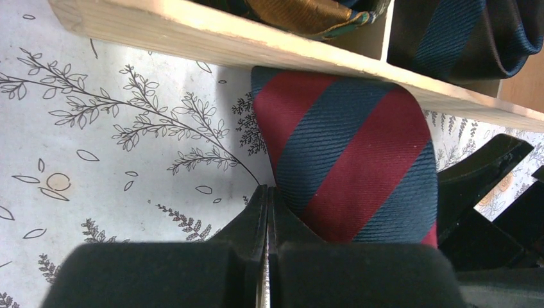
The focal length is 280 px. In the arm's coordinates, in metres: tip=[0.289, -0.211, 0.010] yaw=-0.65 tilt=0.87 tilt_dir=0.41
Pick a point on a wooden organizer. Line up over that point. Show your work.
Wooden organizer: pixel (172, 27)
Going straight down, the gripper lands at: (269, 191)
Gap right in the image ≈ -0.055 m
Gap up in the image ≈ 0.065 m
Image right, in the arm's axes = (cos(yaw), sin(yaw)) = (cos(-0.65), sin(-0.65)) = (0.796, -0.605)
Image up, in the arm's axes = (-sin(yaw), cos(yaw)) = (0.605, 0.796)
Move = gap right * image right + gap up * image up = -0.055 * (0.796, -0.605) + 0.065 * (0.605, 0.796) = (-0.004, 0.085) m
Target = tip + move = (0.289, -0.211) + (-0.004, 0.085) = (0.285, -0.126) m
Distance to move = sqrt((-0.004)^2 + 0.085^2) = 0.085 m
Lined up already (within 0.02 m)? 0.085 >= 0.02, so no
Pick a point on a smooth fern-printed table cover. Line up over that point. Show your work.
Smooth fern-printed table cover: pixel (135, 158)
Going straight down, the gripper lands at: (269, 191)
Gap right in the image ≈ -0.064 m
Gap up in the image ≈ 0.022 m
Image right, in the arm's axes = (cos(yaw), sin(yaw)) = (cos(-0.65), sin(-0.65)) = (0.796, -0.605)
Image up, in the arm's axes = (-sin(yaw), cos(yaw)) = (0.605, 0.796)
Move = gap right * image right + gap up * image up = -0.064 * (0.796, -0.605) + 0.022 * (0.605, 0.796) = (-0.038, 0.056) m
Target = tip + move = (0.289, -0.211) + (-0.038, 0.056) = (0.251, -0.155) m
Distance to move = sqrt((-0.038)^2 + 0.056^2) = 0.068 m
Lined up already (within 0.02 m)? 0.068 >= 0.02, so no
